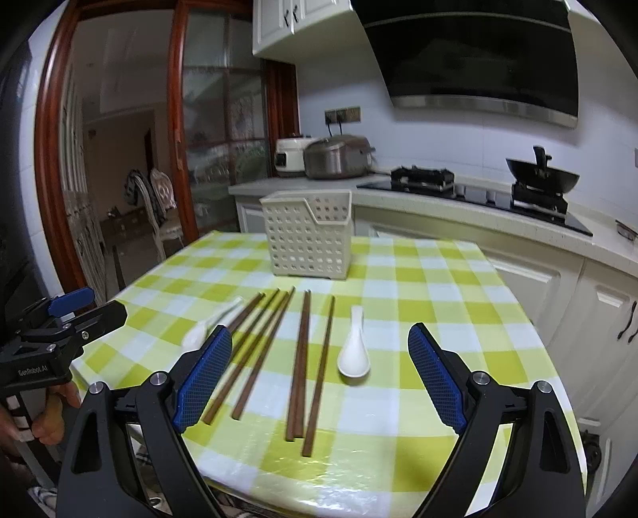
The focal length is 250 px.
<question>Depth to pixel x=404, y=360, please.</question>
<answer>I'd estimate 0.264m.</answer>
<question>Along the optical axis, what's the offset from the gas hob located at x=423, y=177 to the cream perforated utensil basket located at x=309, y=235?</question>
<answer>Depth difference is -0.384m.</answer>
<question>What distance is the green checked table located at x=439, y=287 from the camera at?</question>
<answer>About 0.400m from the camera.</answer>
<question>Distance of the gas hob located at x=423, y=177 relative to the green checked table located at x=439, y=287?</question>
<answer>Close to 0.557m.</answer>
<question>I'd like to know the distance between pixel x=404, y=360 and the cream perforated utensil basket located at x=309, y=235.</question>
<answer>I get 0.251m.</answer>
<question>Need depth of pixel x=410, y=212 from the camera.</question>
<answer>It's roughly 0.645m from the lens.</answer>
